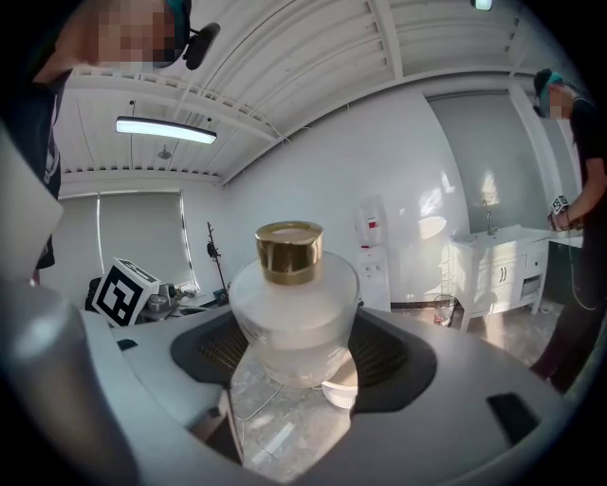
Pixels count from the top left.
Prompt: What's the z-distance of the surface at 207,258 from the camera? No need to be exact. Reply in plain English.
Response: About 2.6 meters from the camera.

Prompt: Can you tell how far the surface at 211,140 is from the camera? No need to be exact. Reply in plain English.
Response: 1.4 meters.

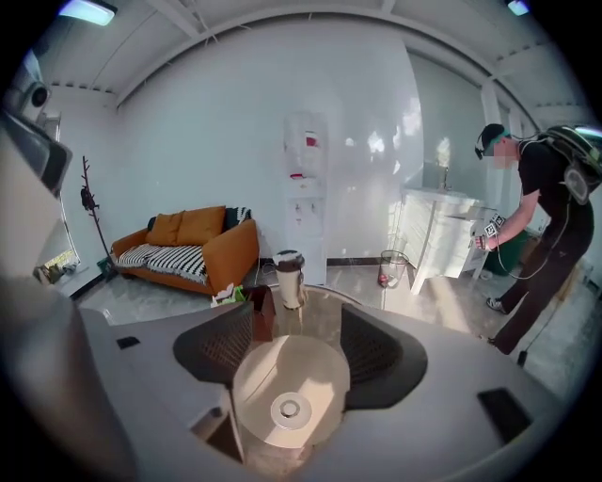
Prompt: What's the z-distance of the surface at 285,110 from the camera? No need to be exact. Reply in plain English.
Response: About 0.9 meters from the camera.

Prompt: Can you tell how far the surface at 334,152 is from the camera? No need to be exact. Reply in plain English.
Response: 1.1 meters.

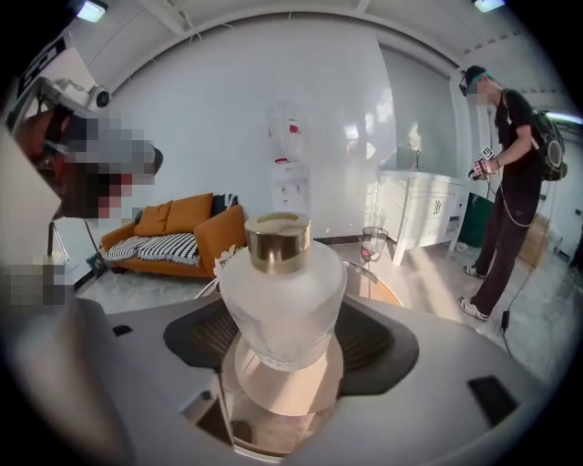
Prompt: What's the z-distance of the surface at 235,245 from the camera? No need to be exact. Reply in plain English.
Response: About 1.1 meters from the camera.

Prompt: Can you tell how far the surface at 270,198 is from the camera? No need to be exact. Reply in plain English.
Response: 1.3 meters.

